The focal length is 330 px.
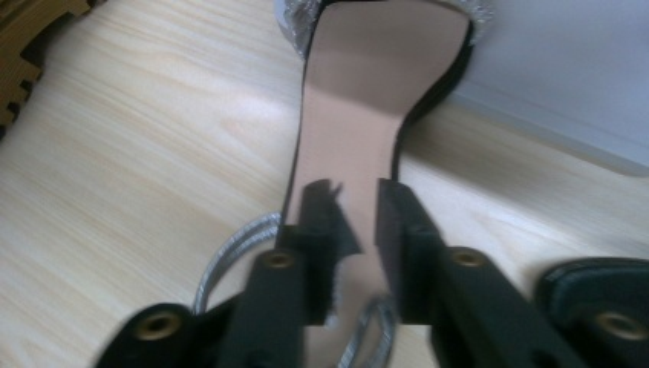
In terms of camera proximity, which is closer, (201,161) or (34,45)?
(201,161)

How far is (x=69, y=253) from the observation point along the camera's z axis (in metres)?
0.211

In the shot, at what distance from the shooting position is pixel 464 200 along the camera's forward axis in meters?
0.180

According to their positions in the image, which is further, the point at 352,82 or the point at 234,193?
the point at 234,193

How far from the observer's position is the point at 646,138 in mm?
168

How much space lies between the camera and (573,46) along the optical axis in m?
0.177

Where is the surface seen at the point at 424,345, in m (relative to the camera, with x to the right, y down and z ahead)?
(0.053, 0.085, 0.174)

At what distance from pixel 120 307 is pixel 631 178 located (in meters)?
0.294

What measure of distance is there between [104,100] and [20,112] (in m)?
0.065

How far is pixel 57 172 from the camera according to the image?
0.221 meters

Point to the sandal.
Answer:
(360, 115)

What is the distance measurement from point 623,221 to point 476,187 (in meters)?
0.072

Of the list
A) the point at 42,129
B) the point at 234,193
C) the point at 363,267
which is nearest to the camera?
the point at 363,267

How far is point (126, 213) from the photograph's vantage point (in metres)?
0.210

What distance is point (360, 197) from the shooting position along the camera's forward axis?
14.5 cm

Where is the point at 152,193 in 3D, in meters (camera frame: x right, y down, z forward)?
(-0.108, 0.006, 0.209)

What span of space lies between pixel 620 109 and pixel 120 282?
0.973 ft

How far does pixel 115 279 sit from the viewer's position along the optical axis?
20.4 centimetres
